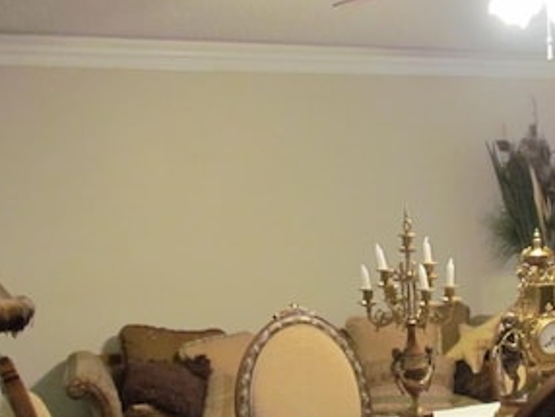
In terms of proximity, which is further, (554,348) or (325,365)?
(325,365)

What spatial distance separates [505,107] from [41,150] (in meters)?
2.54

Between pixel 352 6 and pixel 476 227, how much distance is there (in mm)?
1712

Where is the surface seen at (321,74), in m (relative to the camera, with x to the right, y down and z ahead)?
(0.24, -0.70, 4.70)

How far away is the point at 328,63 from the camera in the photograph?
185 inches

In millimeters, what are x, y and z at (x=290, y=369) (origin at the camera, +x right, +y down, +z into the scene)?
(39, 507, 2717)

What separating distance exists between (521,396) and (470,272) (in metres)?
2.90

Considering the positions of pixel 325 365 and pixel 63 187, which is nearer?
pixel 325 365

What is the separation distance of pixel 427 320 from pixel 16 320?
7.74 feet

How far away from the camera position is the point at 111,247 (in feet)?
14.3

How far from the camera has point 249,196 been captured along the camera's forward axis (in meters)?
4.57

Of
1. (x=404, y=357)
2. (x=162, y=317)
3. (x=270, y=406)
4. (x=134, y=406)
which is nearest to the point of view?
(x=404, y=357)

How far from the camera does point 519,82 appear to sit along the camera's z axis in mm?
5062

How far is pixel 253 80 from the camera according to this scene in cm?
460

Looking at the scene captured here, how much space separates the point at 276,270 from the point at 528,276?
2583 millimetres

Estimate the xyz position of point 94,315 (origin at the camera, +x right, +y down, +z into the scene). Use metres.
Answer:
(-0.87, 0.52, 4.31)

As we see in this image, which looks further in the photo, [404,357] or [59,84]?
[59,84]

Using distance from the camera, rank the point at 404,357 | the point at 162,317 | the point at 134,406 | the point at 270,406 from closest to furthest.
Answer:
1. the point at 404,357
2. the point at 270,406
3. the point at 134,406
4. the point at 162,317

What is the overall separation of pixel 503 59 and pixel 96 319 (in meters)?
2.67

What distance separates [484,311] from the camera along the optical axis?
493cm

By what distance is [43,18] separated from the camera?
3.94m

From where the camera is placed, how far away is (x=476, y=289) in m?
4.91

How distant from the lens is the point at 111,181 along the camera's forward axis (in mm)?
4396
